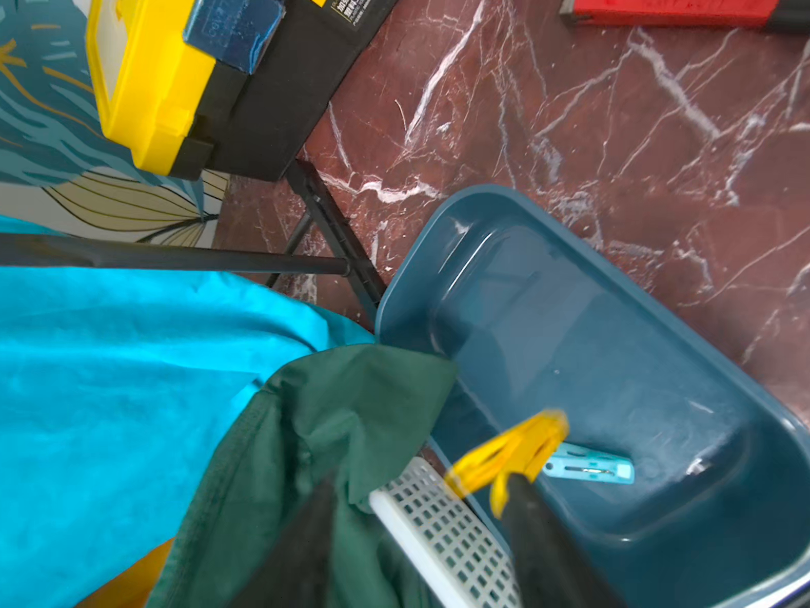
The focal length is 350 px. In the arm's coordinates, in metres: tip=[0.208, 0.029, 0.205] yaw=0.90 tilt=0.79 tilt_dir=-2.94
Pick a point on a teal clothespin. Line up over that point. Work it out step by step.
Teal clothespin: at (588, 466)
Spot straight below the gripper: (586, 375)
Error right in the picture ≈ 0.004 m
Error up in the picture ≈ -0.055 m
Picture right, in the arm's axes = (cos(yaw), sin(yaw)) = (cos(0.90), sin(0.90)) = (0.622, 0.783)
Picture up, in the arm's axes = (-sin(yaw), cos(yaw)) = (-0.783, 0.622)
Move = error right · picture right + error up · picture up = 0.004 · (0.622, 0.783) + (-0.055) · (-0.783, 0.622) = (0.046, -0.031) m
New position = tip + move = (0.208, 0.029) + (0.046, -0.031) = (0.254, -0.002) m
Distance to move = √(0.046² + (-0.031)²) = 0.055 m
Lined up to begin with (within 0.02 m)? 0.055 ≥ 0.02, so no
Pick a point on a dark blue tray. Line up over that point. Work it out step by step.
Dark blue tray: at (735, 417)
Spot straight below the gripper: (586, 375)
Error right in the picture ≈ 0.080 m
Error up in the picture ≈ -0.012 m
Picture right, in the arm's axes = (cos(yaw), sin(yaw)) = (cos(0.90), sin(0.90)) = (0.622, 0.783)
Picture up, in the arm's axes = (-sin(yaw), cos(yaw)) = (-0.783, 0.622)
Move = error right · picture right + error up · picture up = 0.080 · (0.622, 0.783) + (-0.012) · (-0.783, 0.622) = (0.059, 0.055) m
New position = tip + move = (0.208, 0.029) + (0.059, 0.055) = (0.267, 0.084) m
Distance to move = √(0.059² + 0.055²) = 0.081 m
Lined up to begin with (within 0.02 m)? 0.081 ≥ 0.02, so no
